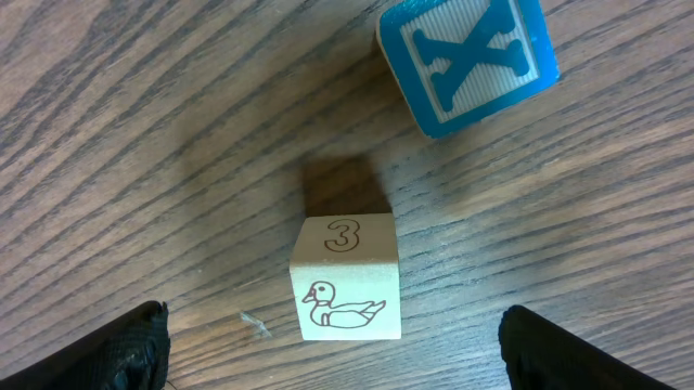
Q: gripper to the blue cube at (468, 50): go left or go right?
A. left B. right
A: B.
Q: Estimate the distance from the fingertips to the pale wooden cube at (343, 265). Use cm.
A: 1.5 cm
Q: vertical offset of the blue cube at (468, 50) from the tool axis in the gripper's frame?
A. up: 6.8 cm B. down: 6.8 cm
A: A.
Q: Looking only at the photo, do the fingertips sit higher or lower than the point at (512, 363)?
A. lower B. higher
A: B.
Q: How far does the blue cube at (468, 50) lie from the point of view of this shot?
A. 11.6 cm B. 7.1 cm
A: B.
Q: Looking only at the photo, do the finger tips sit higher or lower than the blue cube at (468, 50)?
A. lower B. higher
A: A.
